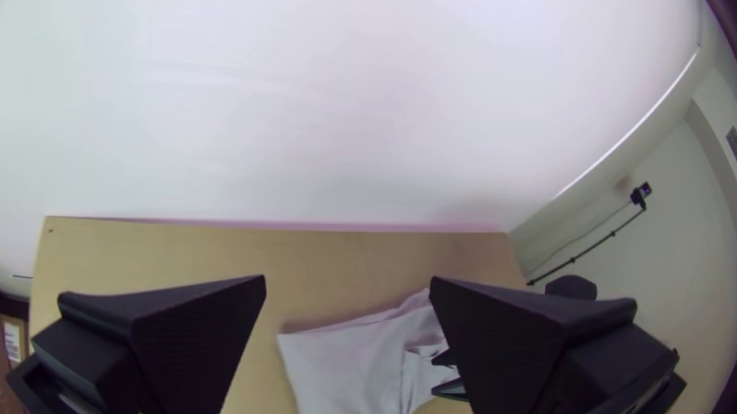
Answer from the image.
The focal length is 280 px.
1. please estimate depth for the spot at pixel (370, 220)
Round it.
0.57 m
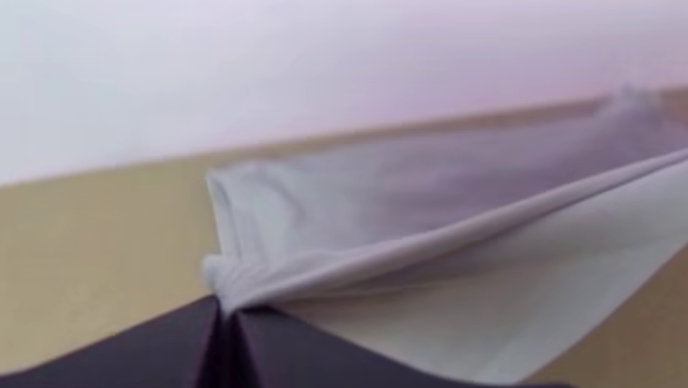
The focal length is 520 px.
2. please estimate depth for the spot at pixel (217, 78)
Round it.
0.47 m
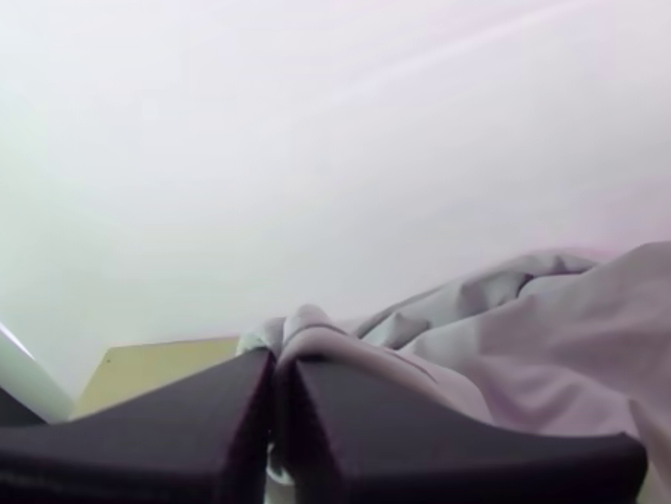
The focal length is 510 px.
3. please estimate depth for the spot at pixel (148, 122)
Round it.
0.43 m
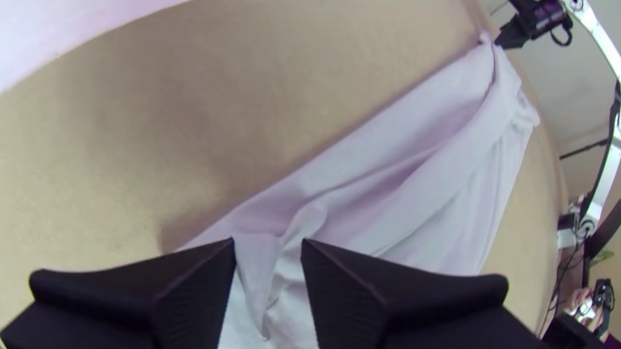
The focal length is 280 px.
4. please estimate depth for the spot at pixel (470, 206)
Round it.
0.24 m
